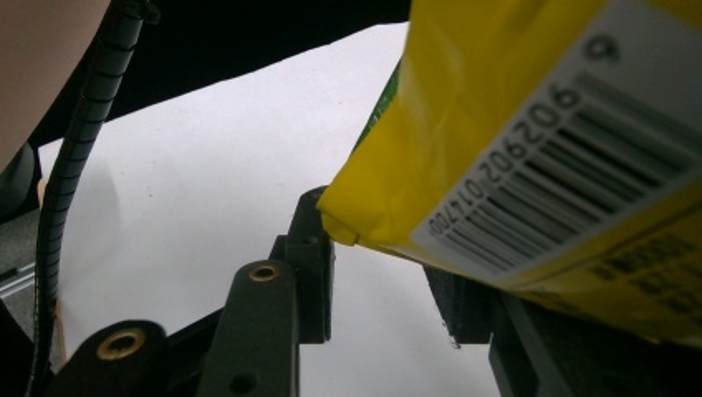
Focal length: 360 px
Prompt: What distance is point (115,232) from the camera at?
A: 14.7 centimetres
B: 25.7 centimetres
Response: B

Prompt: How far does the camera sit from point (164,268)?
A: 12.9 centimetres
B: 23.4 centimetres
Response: B

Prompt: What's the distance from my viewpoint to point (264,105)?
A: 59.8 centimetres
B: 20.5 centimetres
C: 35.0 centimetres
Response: C

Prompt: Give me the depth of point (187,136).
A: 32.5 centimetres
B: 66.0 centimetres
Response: A

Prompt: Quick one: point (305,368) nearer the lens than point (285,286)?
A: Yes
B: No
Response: B

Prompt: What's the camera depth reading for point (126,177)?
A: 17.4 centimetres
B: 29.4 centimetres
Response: B

